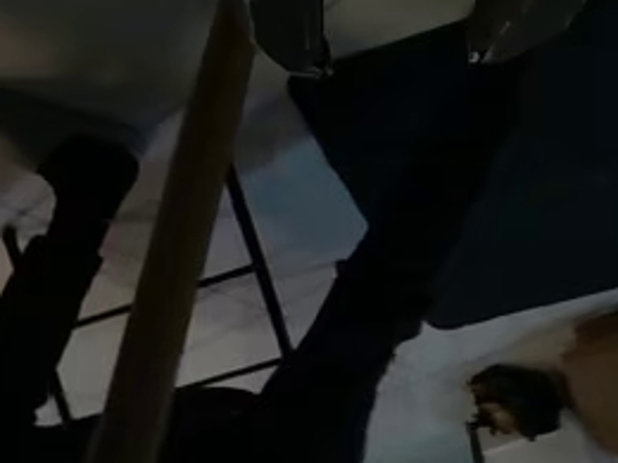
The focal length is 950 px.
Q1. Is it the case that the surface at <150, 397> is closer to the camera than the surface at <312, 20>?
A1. nope

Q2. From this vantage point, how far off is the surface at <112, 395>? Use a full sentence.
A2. The camera is separated from the surface at <112, 395> by 682mm.

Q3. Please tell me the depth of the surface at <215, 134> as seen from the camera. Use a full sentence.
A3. The depth of the surface at <215, 134> is 776mm.

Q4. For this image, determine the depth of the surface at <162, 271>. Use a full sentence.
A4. In camera coordinates, the surface at <162, 271> has a depth of 718mm.

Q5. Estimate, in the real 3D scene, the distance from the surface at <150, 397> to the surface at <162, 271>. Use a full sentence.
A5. The surface at <150, 397> and the surface at <162, 271> are 95mm apart.

